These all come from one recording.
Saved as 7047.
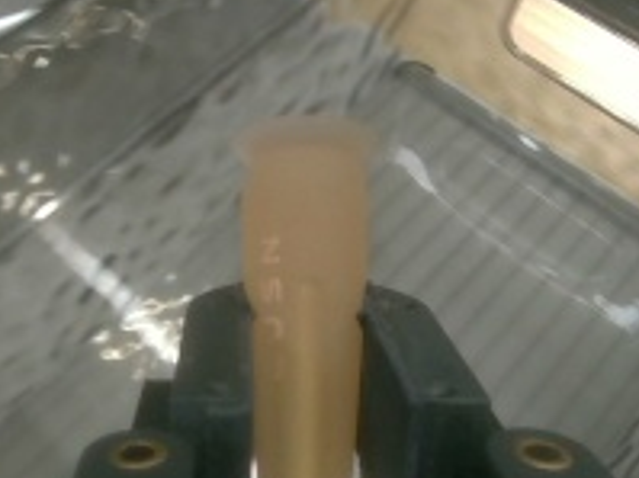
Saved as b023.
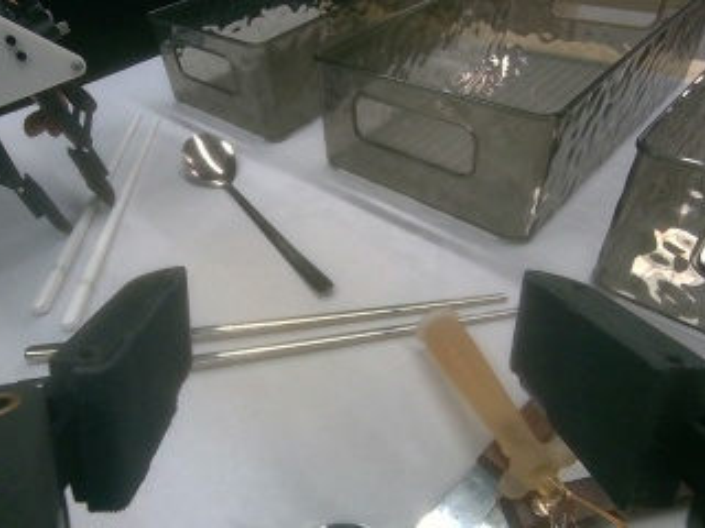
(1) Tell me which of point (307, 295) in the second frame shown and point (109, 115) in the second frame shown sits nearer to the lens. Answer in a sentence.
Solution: The nearer one is point (307, 295) in the second frame shown.
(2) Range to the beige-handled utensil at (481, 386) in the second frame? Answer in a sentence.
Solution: I'd say 18.8 centimetres.
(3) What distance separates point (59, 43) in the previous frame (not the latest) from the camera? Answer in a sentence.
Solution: It's roughly 20.8 centimetres from the lens.
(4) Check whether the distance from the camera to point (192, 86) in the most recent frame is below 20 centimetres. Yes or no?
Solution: no
